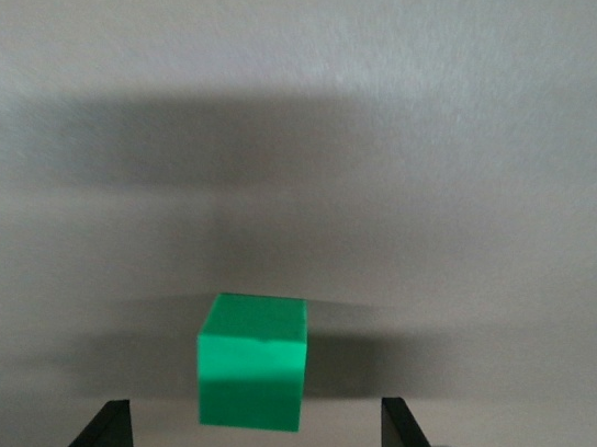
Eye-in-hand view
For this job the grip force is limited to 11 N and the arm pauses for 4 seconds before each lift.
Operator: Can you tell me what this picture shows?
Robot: A close-up view from a gripper shows a green cube on a plain grey surface with soft shadows, with two dark gripper tips at the bottom edge.
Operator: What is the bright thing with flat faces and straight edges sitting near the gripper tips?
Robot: A green cube
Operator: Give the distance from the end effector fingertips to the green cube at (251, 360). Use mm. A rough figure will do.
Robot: 33 mm
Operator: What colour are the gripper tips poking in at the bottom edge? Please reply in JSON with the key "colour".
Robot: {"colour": "black"}
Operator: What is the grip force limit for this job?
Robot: 11 N
